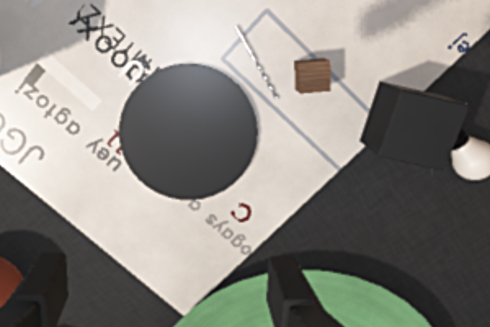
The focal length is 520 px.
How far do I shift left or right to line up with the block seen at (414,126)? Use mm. 149 mm right
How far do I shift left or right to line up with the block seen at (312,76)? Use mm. 90 mm right
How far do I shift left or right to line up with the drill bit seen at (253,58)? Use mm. 53 mm right
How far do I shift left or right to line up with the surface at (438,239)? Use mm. 199 mm right
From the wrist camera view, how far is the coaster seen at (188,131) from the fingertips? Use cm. 21.4 cm
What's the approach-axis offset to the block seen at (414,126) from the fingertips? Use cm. 16.8 cm
